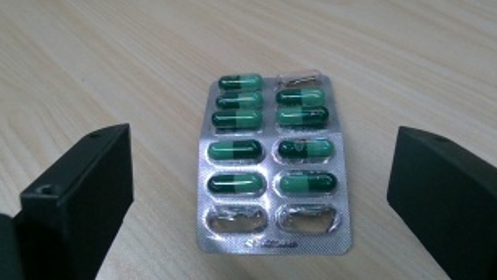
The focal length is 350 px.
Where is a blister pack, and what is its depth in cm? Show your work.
Location: (272, 165)
Edges: (198, 163), (345, 163)
Size in the image = 345 − 198 = 147 px
Actual size ≈ 5.7 cm
Distance = focal length × actual size / size in the image = 350 × 5.7 / 147 = 13.6 cm
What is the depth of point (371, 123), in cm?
15.2
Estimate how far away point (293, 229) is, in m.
0.128
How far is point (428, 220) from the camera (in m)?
0.080
